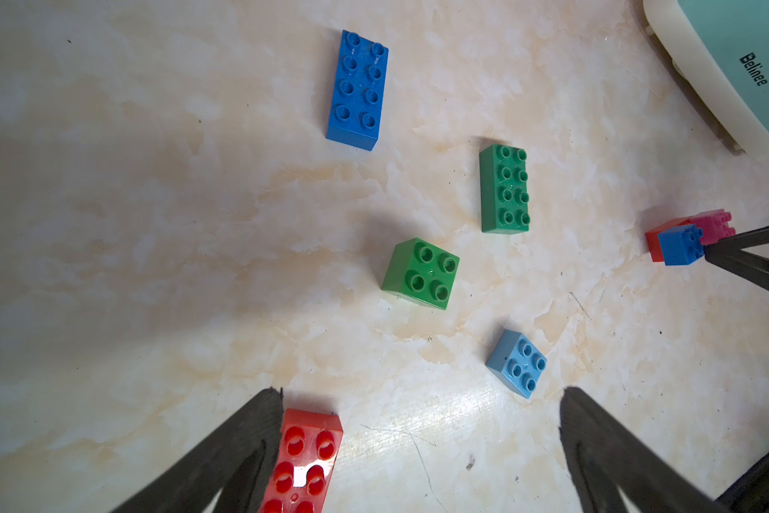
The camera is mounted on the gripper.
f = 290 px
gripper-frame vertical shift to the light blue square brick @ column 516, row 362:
Down by 0.075m.
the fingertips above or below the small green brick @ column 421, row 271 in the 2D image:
Below.
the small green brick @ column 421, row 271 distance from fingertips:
0.081m.
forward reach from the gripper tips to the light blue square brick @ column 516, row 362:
0.087m.
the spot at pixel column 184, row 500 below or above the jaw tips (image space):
Below.
